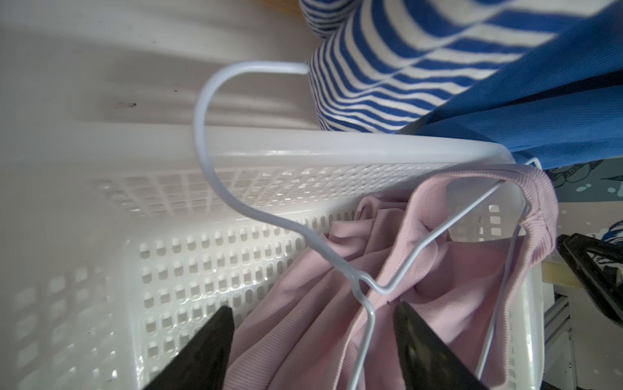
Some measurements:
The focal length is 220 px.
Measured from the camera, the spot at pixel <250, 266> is 0.18m away.
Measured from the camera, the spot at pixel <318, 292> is 0.18m away.
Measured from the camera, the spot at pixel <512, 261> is 0.17m away.
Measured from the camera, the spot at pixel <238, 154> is 0.08m away.
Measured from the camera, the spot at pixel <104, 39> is 0.15m away.
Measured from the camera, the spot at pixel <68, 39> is 0.14m away.
